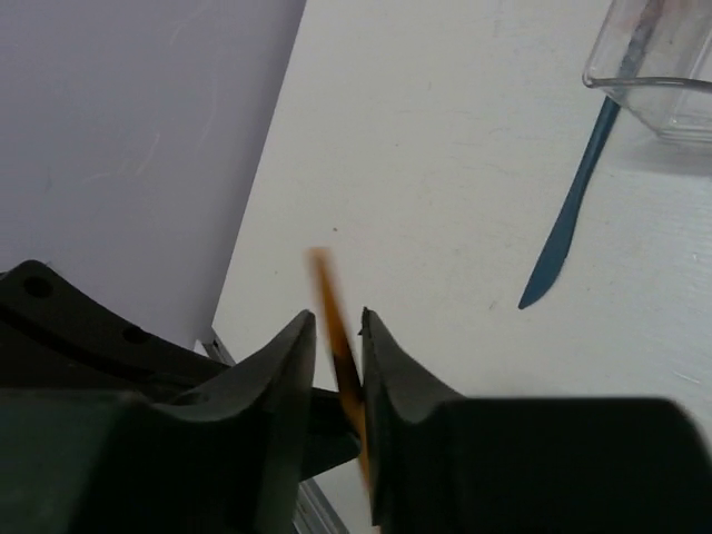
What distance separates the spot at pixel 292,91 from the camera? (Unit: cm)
Around 57.3 cm.
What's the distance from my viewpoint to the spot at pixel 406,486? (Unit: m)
It's roughly 0.050 m from the lens.
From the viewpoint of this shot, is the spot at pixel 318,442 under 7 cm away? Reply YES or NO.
NO
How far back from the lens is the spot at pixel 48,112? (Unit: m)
Close to 0.517 m.
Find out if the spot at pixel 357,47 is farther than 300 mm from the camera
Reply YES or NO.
YES
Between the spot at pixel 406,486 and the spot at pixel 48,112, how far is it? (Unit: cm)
Just about 63.8 cm.
